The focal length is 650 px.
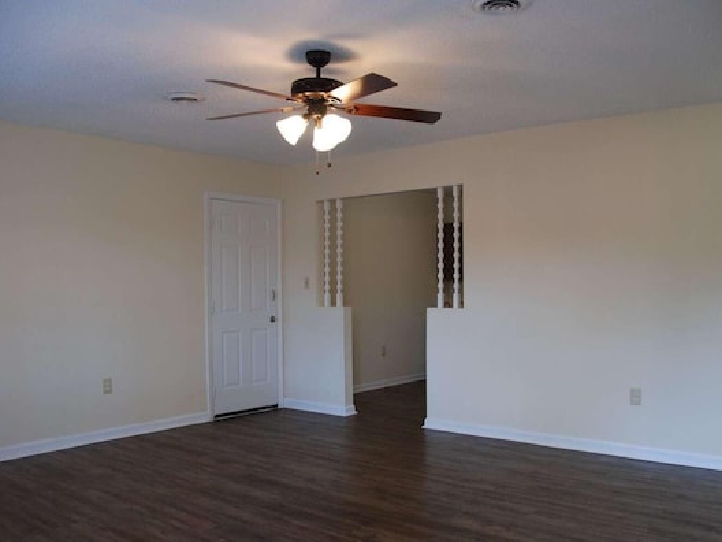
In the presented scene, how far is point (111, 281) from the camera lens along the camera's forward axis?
5330 mm

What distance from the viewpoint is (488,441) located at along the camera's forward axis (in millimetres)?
5026

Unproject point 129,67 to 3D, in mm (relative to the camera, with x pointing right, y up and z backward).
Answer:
(-1246, 1093, -3541)

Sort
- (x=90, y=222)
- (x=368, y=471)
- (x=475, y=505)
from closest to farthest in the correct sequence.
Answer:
(x=475, y=505), (x=368, y=471), (x=90, y=222)

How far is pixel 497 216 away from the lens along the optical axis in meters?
5.17

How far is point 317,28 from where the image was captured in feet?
9.76

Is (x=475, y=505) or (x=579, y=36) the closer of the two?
(x=579, y=36)

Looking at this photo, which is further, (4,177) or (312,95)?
(4,177)

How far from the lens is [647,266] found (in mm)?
4462

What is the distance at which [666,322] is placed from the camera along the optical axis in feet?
14.4

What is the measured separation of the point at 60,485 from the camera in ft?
13.6

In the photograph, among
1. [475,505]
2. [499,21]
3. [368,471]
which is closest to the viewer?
[499,21]

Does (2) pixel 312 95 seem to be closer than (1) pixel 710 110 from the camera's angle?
Yes

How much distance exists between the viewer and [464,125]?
4885mm

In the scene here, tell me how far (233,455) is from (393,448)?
118 centimetres

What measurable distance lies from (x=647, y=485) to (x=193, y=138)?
4144 millimetres

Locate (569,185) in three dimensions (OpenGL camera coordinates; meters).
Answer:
(1.56, 0.64, -4.81)

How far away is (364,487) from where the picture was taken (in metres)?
3.95

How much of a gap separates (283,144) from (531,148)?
207 cm

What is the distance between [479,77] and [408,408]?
3580 mm

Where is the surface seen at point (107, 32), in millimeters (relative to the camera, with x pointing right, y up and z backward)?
(-1169, 1101, -3038)

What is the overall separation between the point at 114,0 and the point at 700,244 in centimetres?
375

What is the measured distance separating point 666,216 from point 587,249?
1.93ft
